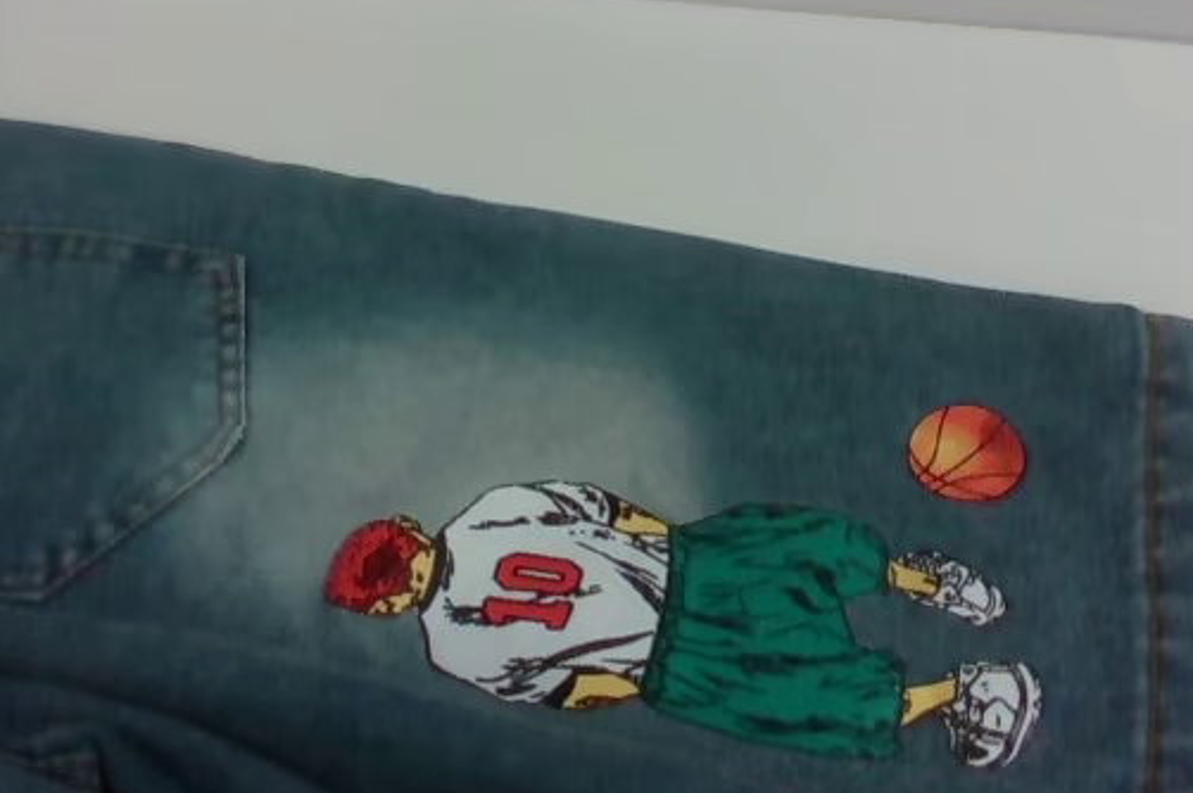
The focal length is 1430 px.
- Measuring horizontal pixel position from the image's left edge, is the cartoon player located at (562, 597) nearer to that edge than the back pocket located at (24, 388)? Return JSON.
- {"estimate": "no"}
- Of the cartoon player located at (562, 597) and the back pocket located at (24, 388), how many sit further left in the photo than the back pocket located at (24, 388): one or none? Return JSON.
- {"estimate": "none"}
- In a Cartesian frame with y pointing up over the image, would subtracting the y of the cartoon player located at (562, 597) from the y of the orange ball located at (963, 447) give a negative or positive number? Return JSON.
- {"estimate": "positive"}
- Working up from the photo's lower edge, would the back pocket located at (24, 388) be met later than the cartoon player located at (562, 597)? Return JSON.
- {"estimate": "yes"}
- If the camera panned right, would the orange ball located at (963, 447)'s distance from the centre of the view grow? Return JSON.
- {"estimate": "no"}
